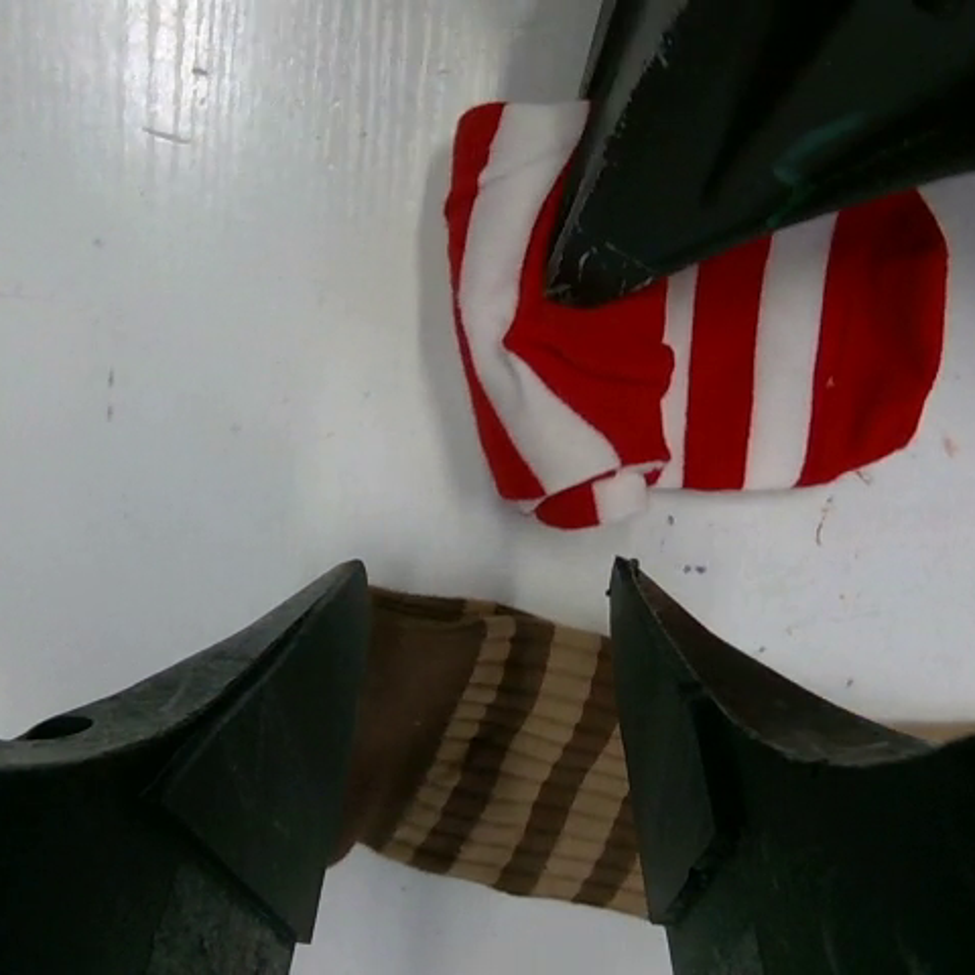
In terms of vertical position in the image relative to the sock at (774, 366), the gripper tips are further down.
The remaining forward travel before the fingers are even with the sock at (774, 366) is 65 mm.
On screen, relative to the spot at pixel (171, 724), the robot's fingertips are higher.
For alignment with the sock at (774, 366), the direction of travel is right.
